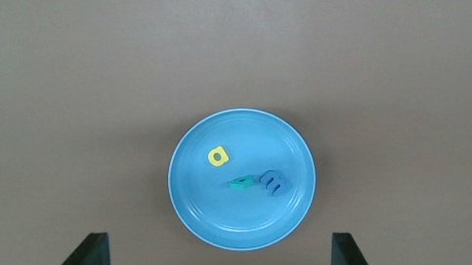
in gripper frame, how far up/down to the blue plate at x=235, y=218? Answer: 13.8cm down
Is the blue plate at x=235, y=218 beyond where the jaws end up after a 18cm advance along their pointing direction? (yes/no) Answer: Yes
